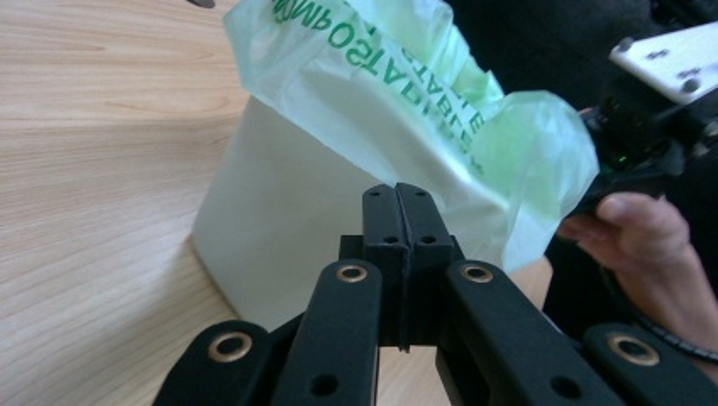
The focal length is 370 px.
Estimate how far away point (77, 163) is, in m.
0.206
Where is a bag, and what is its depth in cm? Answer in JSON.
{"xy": [378, 107], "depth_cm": 13.2}
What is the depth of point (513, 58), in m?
1.163
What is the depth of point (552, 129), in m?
0.164
